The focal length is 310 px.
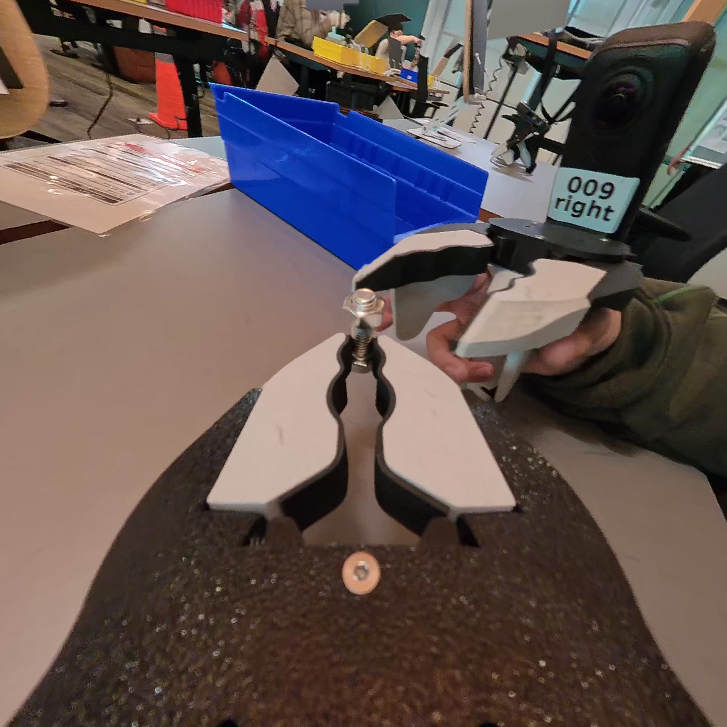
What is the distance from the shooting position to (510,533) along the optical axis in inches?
2.29

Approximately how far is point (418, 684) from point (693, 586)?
257 millimetres

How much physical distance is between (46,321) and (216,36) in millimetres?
2172

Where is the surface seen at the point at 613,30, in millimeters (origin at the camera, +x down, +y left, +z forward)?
(-4827, -3616, 4416)

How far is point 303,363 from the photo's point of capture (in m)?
0.105

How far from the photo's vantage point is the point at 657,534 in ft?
0.664

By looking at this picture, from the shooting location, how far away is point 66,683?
4.1cm

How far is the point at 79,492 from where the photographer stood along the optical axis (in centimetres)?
14.3

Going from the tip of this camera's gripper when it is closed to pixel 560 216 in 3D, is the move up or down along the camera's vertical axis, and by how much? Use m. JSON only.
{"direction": "up", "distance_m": 0.081}

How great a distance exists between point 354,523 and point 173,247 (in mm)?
295

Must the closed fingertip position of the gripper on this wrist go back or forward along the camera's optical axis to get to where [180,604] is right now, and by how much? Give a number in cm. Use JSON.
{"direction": "back", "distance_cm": 9.8}

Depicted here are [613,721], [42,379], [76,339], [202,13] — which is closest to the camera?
[613,721]

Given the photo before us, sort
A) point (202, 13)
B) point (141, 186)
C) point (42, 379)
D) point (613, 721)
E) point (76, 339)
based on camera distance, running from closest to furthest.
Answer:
point (613, 721) < point (42, 379) < point (76, 339) < point (141, 186) < point (202, 13)

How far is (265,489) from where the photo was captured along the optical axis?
0.066 metres

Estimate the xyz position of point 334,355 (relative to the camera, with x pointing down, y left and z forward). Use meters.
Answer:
(-0.003, 0.011, 0.110)

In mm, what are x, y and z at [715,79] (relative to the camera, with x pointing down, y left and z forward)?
(-3915, -4843, 4202)

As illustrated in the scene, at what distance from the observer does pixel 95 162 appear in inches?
14.58

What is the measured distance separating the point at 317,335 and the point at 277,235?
0.173 metres

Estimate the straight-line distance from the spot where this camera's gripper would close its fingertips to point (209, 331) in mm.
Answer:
146

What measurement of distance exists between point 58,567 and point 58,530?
0.051 feet

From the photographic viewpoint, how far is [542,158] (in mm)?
4076

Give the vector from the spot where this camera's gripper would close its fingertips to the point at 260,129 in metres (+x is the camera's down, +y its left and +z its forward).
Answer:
(-0.243, 0.111, 0.187)

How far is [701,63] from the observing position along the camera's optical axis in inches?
4.82

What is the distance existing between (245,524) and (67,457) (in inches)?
6.11

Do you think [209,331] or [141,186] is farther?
[141,186]

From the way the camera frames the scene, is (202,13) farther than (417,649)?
Yes

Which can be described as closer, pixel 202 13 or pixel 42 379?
pixel 42 379
